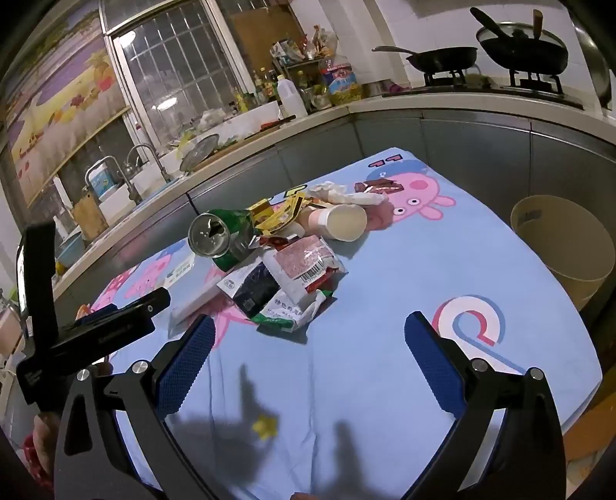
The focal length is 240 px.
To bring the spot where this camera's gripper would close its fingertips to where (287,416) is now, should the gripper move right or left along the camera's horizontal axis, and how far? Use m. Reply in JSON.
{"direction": "left", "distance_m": 0.022}

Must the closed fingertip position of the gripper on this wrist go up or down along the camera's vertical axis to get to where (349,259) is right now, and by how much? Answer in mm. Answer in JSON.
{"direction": "up", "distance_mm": 26}

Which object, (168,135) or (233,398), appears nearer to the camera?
(233,398)

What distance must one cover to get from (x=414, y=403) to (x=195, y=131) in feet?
4.984

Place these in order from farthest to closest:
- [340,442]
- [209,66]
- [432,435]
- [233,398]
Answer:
[209,66] → [233,398] → [340,442] → [432,435]

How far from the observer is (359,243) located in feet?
1.049

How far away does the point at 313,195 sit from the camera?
37.6cm

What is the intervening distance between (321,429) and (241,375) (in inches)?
4.29

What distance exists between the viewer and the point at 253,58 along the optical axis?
1126 millimetres

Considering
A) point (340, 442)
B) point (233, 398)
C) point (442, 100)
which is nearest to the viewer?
point (340, 442)

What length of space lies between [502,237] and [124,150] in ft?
5.629

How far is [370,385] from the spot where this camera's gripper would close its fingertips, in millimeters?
106

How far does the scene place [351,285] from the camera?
0.269 meters

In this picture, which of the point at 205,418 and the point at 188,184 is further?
the point at 188,184

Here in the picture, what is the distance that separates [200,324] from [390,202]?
34.5 centimetres

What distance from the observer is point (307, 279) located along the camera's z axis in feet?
0.856

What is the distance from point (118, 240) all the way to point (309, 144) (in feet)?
2.889

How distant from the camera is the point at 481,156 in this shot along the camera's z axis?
1.640 feet

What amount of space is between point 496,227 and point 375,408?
254 mm

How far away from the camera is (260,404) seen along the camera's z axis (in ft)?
0.639

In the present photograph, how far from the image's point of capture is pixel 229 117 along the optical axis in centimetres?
122.2

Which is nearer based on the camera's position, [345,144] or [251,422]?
[251,422]

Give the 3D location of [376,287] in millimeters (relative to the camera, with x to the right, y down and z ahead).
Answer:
(74, 40, 253)

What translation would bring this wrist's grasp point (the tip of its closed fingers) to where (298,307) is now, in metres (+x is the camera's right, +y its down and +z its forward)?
(-0.014, 0.027, 0.135)

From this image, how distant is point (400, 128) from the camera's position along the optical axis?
2.407 ft

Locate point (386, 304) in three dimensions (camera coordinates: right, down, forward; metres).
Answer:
(0.079, 0.055, 0.232)

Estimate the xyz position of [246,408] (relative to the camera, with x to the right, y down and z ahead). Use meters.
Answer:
(-0.064, 0.159, 0.195)
